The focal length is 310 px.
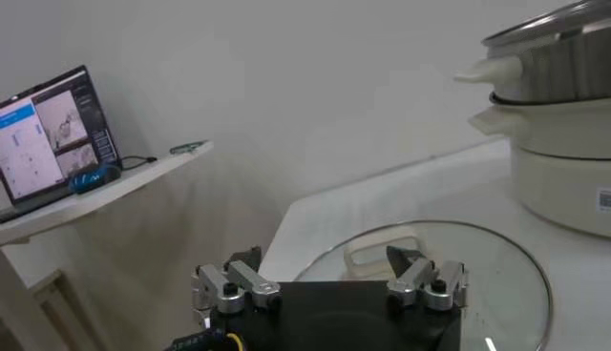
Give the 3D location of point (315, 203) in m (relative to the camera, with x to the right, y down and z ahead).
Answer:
(0.016, 0.055, 0.695)

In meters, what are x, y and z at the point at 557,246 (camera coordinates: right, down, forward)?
(0.261, 0.071, 0.325)

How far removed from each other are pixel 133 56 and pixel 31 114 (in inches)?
11.68

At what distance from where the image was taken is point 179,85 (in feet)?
2.484

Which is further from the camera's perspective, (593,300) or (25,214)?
(25,214)

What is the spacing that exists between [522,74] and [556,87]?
0.034 meters

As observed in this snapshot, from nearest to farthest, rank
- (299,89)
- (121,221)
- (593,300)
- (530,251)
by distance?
(593,300), (530,251), (299,89), (121,221)

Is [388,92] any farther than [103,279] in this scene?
No

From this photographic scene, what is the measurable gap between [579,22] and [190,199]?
82.9cm

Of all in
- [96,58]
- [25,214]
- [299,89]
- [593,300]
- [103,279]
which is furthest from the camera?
[103,279]

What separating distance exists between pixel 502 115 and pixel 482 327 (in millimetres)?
226

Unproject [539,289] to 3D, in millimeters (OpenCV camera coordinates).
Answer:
(209, 100, 281)

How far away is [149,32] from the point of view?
2.398 ft

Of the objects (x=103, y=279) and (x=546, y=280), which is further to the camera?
(x=103, y=279)

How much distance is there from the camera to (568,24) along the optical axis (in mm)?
261

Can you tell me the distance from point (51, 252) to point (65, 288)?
0.136 metres

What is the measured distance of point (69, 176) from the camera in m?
0.774

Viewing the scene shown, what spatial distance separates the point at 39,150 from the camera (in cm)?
78.2

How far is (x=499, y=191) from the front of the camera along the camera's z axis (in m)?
0.471

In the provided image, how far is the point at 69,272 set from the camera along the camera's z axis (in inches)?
40.19

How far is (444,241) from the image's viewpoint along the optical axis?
1.313 feet

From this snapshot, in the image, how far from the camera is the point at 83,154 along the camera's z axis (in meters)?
0.756

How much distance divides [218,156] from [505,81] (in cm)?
64.4
